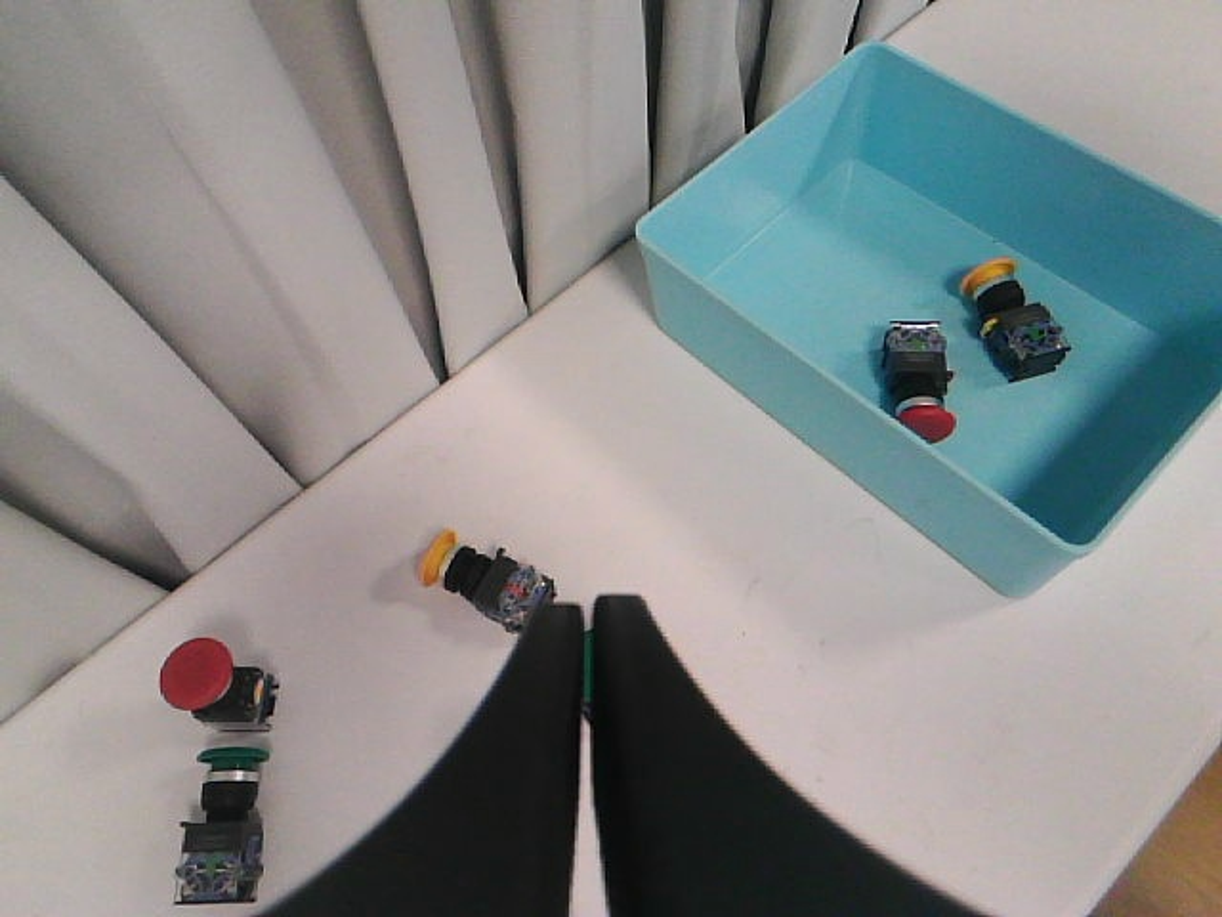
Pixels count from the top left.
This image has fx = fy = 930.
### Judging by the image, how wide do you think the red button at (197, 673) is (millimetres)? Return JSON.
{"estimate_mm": 37}

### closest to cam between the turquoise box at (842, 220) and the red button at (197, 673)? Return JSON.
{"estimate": "red button"}

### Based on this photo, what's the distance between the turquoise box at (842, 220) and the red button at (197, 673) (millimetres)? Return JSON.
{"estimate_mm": 520}

